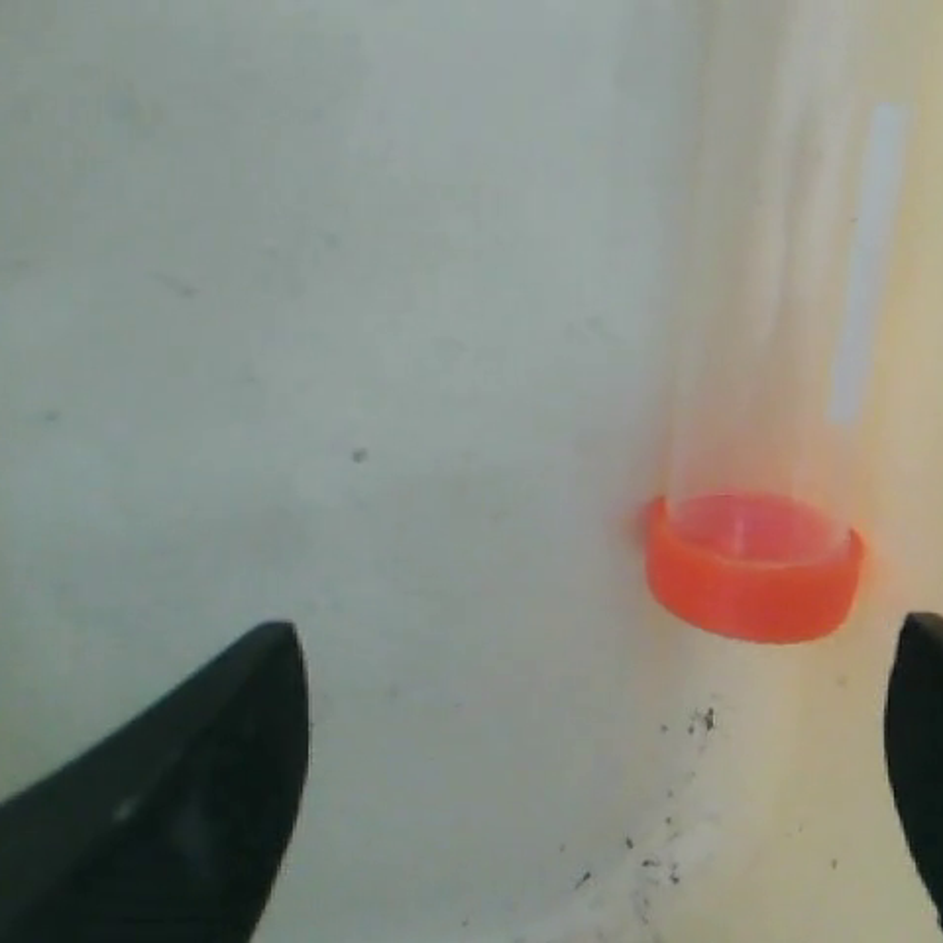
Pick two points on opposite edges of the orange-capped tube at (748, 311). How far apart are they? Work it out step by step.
Physical span ≈ 3.2 cm
Endpoints: (677, 304), (874, 324)
Span in pixels = √((874 - 677)² + (324 - 304)²) = 198 px
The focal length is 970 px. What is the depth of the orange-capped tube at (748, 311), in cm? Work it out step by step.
Depth = focal length × physical span / span in pixels = 970 × 3.2 / 198 = 15.7 cm
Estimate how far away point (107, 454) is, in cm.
13.6
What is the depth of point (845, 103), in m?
0.15
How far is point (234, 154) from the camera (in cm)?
12.9
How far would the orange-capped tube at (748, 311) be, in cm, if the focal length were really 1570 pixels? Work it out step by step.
Depth = focal length × physical span / span in pixels = 1570 × 3.2 / 198 = 25.4 cm
